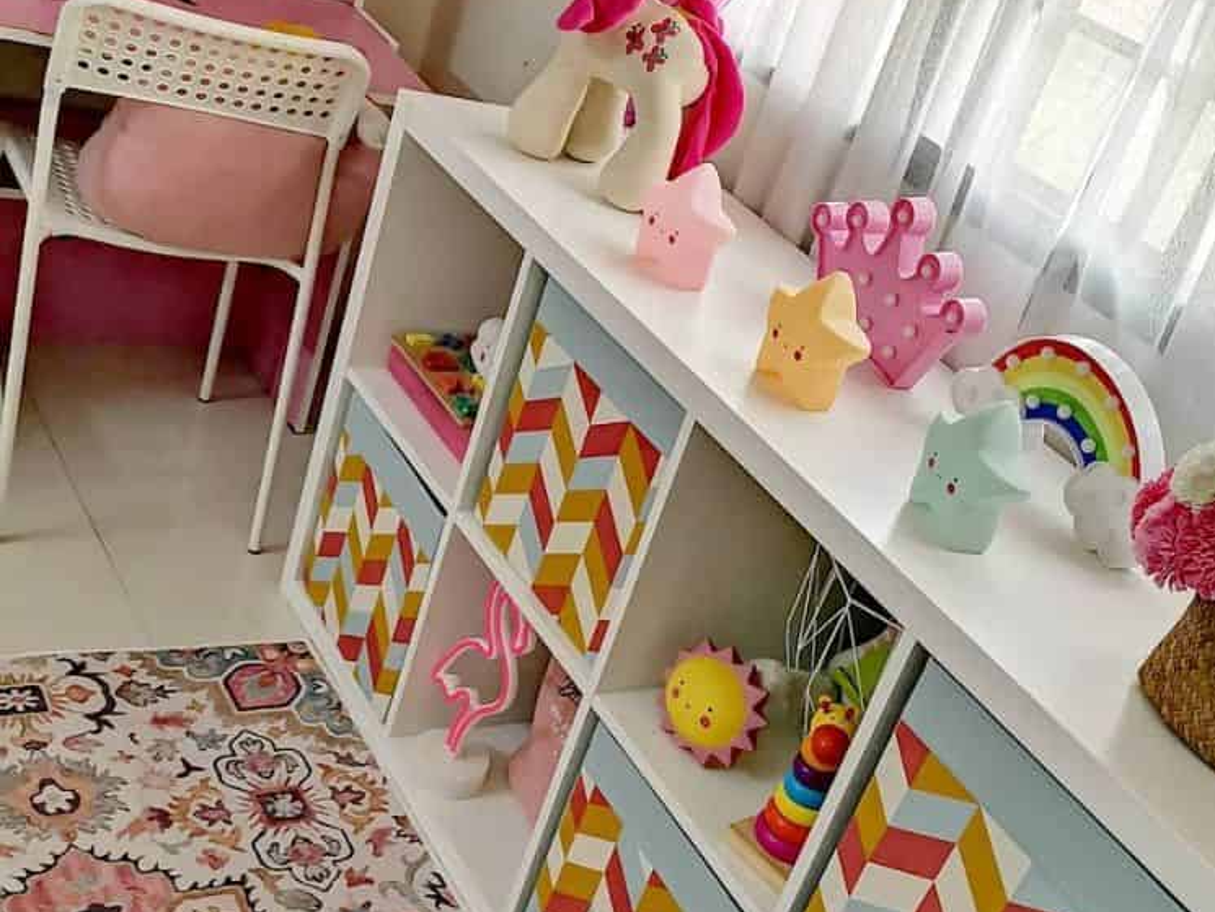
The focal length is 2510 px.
Question: Depth to the mint green star figure at (971, 472), please. Give it in feet. Just the number.
Answer: 7.2

Question: Depth to the pink seat cushion, please. Give it in feet. Just the number.
Answer: 9.6

Question: Depth to point (163, 172), please. Give it in feet. Just the number.
Answer: 9.5

Question: Depth to the pink crown lamp at (897, 283), please. Give it in feet. Just the number.
Answer: 8.2

Question: Depth to point (294, 845), please. Give it in feet. Just the number.
Answer: 9.1

Question: Depth to point (248, 777), please. Give it in feet. Just the number.
Answer: 9.3

